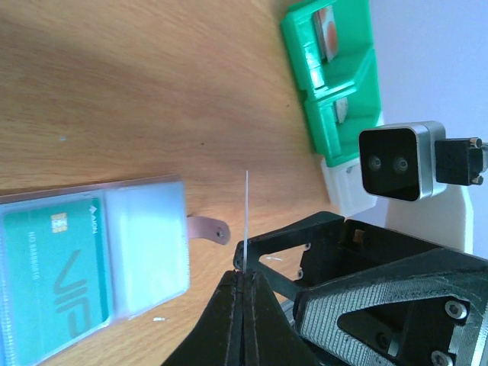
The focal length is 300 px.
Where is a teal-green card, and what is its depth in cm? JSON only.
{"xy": [55, 244], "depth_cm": 17.4}
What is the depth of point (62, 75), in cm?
18.4
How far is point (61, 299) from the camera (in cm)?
17.7
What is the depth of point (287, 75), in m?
0.423
